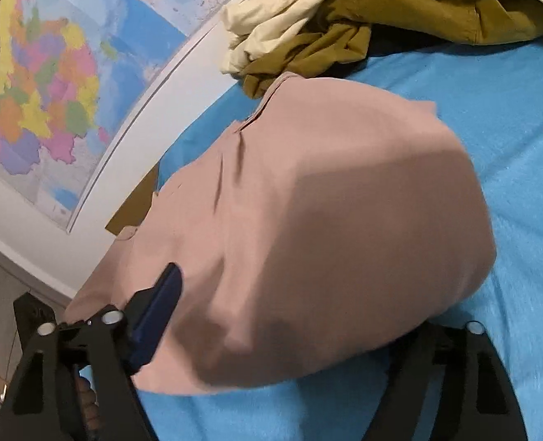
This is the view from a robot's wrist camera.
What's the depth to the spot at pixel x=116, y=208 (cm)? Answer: Roughly 59.1 cm.
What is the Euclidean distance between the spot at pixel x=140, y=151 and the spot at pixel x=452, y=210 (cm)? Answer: approx 52.1 cm
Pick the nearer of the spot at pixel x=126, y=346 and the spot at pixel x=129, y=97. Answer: The spot at pixel x=126, y=346 sits closer.
